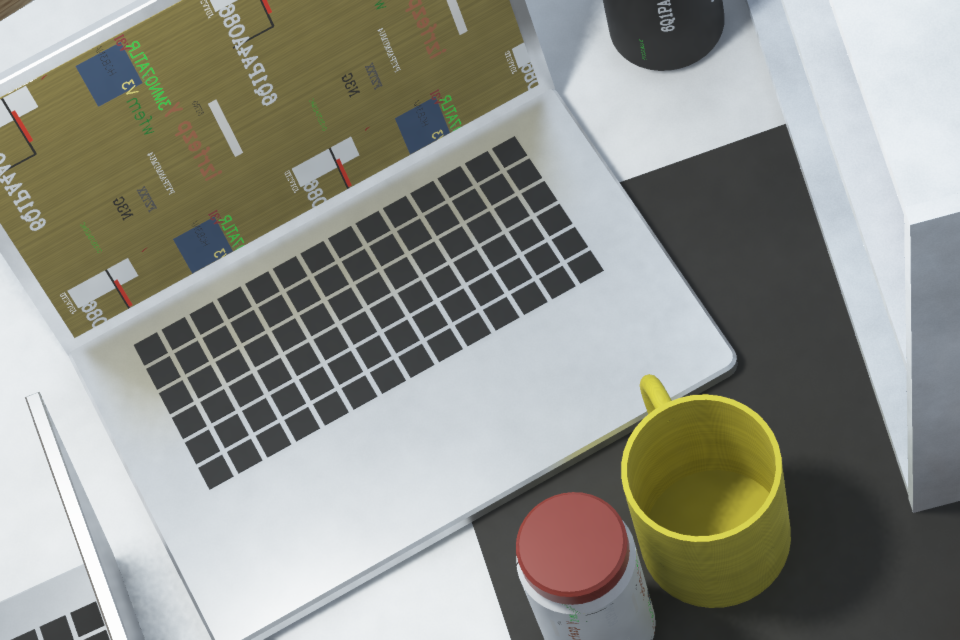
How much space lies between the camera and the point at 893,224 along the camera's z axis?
120.2 centimetres

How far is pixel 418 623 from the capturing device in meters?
1.32

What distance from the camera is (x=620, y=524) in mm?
1194

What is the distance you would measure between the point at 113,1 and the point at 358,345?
0.33 metres

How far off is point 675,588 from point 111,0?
569 millimetres

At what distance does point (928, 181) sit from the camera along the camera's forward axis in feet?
3.39

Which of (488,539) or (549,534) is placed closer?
(549,534)

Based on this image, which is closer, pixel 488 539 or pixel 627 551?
pixel 627 551

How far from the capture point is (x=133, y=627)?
4.066 ft

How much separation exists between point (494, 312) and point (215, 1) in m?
0.25

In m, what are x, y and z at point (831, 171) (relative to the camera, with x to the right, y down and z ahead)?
(0.208, -0.088, 1.401)

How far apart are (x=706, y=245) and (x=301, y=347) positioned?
247 millimetres

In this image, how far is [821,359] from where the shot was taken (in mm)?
1356

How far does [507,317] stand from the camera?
54.62 inches

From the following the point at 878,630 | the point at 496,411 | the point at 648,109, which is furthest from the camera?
the point at 648,109

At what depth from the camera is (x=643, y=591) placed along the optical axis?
1239mm

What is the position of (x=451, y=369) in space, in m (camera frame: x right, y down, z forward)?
(-0.017, 0.029, 1.379)
